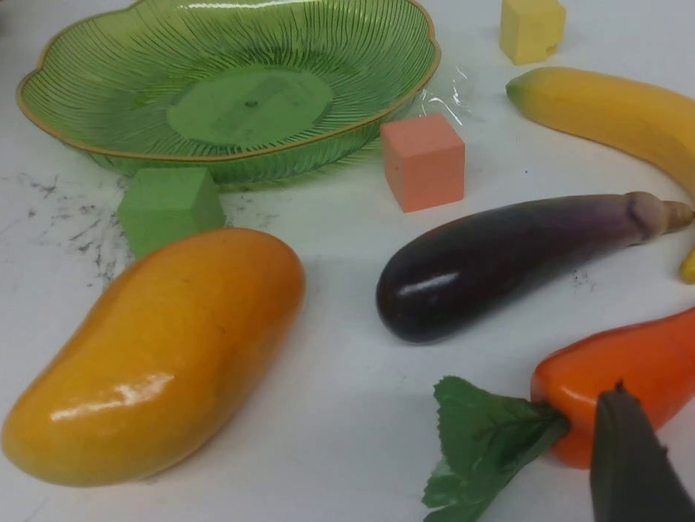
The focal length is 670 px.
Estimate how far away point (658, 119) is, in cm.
35.7
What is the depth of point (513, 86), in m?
0.42
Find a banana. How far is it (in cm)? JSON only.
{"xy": [603, 108], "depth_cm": 37.6}
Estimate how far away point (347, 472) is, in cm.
24.6
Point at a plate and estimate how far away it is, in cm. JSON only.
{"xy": [246, 87], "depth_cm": 46.1}
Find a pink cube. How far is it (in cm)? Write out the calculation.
Position in the image: (423, 145)
Opposite edges: (417, 117), (433, 206)
Apparent size = sqrt((433 - 417)**2 + (206 - 117)**2) = 90 px
Real size ~ 4.7 cm
Depth = focal length * real size / apparent size = 670 * 4.7 / 90 = 35.0 cm
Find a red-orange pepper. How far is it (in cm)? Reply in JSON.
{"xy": [666, 355], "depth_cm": 23.8}
